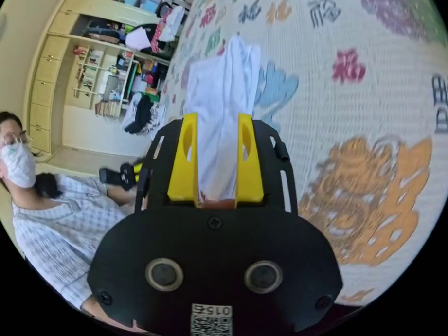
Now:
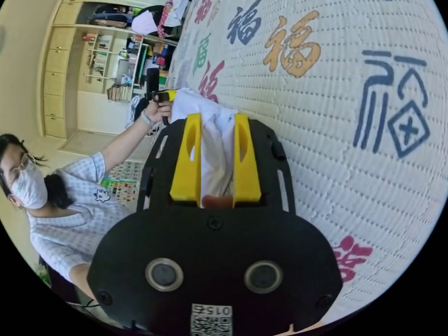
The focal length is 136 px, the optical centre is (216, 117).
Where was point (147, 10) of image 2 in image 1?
[140, 27]
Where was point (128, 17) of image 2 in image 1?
[120, 34]
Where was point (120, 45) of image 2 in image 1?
[110, 62]
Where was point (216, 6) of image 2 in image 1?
[222, 11]
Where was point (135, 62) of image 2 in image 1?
[125, 78]
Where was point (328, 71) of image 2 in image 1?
[296, 14]
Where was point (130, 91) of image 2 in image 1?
[118, 106]
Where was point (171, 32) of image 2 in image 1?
[164, 47]
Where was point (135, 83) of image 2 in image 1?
[124, 98]
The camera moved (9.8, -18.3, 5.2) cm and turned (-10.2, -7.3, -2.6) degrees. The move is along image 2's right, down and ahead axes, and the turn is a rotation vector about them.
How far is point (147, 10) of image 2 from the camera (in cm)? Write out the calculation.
Same point in image 1: (140, 27)
Lens distortion: too large to triangulate
Depth ≈ 137.1 cm
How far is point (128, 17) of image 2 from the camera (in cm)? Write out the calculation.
Same point in image 1: (120, 34)
Lens distortion: too large to triangulate
Depth ≈ 173.9 cm
